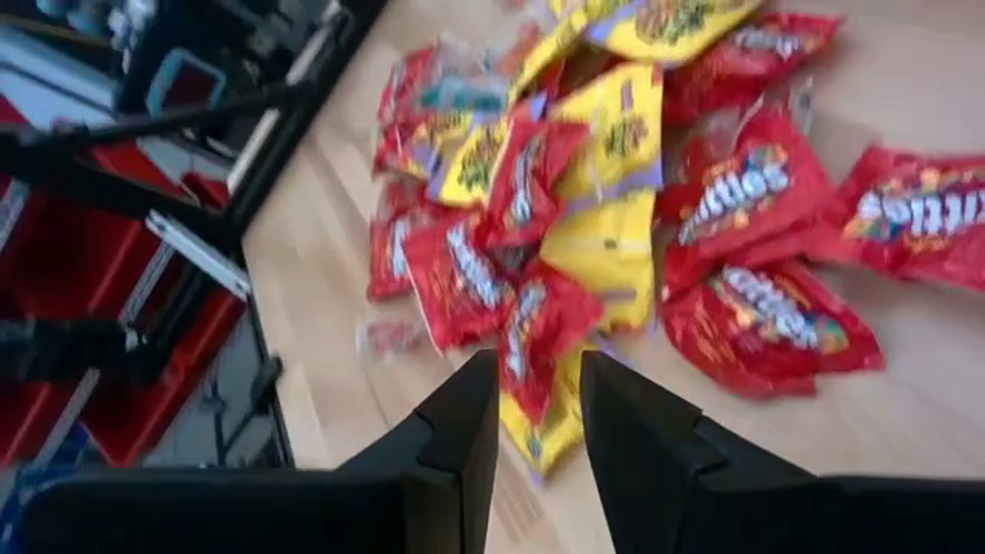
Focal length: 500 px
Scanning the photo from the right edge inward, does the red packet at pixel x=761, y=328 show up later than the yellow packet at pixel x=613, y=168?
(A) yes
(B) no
B
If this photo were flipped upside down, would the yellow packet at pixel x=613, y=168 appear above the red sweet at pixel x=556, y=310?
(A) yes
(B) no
B
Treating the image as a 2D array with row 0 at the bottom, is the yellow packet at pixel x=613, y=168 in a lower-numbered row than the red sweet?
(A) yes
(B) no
B
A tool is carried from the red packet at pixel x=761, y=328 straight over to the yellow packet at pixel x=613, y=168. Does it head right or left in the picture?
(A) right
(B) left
B
